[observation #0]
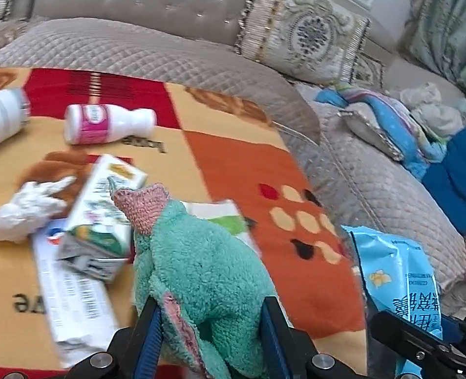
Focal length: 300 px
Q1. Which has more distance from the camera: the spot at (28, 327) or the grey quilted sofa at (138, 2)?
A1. The grey quilted sofa at (138, 2)

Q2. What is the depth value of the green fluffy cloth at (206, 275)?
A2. 11 cm

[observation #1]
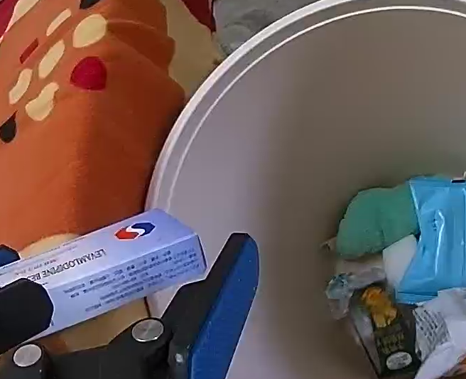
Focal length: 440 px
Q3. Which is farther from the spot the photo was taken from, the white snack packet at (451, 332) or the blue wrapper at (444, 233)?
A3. The blue wrapper

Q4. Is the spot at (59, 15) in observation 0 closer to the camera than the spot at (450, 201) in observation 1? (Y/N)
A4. N

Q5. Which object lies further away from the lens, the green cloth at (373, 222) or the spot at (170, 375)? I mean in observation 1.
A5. The green cloth at (373, 222)

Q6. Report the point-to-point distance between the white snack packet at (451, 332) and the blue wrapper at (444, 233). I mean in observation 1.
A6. 11 cm

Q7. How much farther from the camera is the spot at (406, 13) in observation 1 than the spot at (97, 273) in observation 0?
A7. 4 cm

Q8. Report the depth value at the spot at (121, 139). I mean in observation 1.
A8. 26 cm

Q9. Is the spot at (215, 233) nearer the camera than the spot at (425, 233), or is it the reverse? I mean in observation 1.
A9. The spot at (215, 233)

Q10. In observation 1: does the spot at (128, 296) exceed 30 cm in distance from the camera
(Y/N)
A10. N

